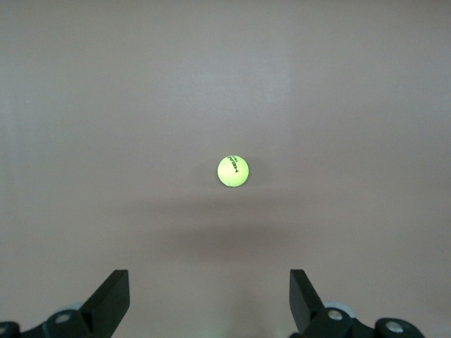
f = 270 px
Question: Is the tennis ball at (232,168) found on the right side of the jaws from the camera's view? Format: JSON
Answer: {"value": true}

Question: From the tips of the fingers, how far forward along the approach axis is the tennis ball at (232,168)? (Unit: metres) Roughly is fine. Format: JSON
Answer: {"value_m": 0.40}

